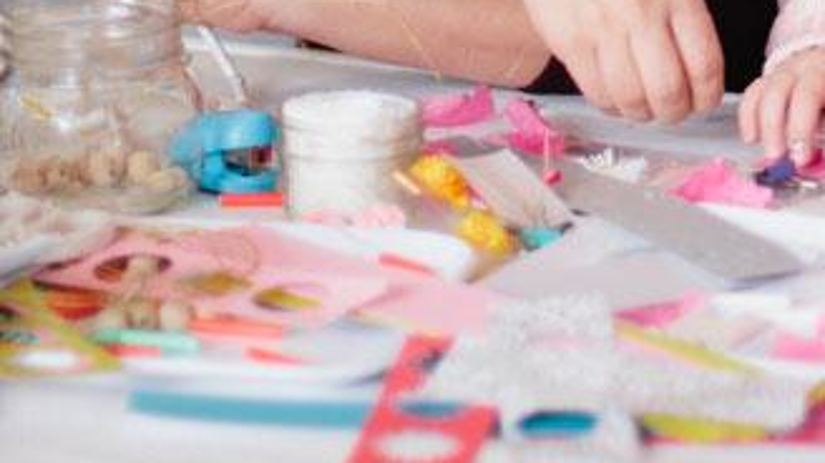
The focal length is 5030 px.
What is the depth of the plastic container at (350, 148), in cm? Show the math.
Opposite edges: (280, 147), (422, 147)
Real size ≈ 6.2 cm
Size in pixels = 422 − 280 = 142 px
Depth = focal length × real size / size in pixels = 5030 × 6.2 / 142 = 219.6 cm
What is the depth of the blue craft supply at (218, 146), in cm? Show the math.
Opposite edges: (171, 151), (276, 152)
Real size ≈ 4.6 cm
Size in pixels = √((276 − 171)² + (152 − 151)²) = 105 px
Depth = focal length × real size / size in pixels = 5030 × 4.6 / 105 = 220.4 cm
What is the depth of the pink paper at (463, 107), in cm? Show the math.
Opposite edges: (423, 116), (494, 104)
Real size ≈ 3.4 cm
Size in pixels = √((494 − 423)² + (116 − 104)²) = 72 px
Depth = focal length × real size / size in pixels = 5030 × 3.4 / 72 = 237.5 cm
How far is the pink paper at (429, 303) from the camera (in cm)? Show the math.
Opposite edges: (374, 301), (487, 313)
Real size ≈ 4.7 cm
Size in pixels = √((487 − 374)² + (313 − 301)²) = 114 px
Depth = focal length × real size / size in pixels = 5030 × 4.7 / 114 = 207.4 cm
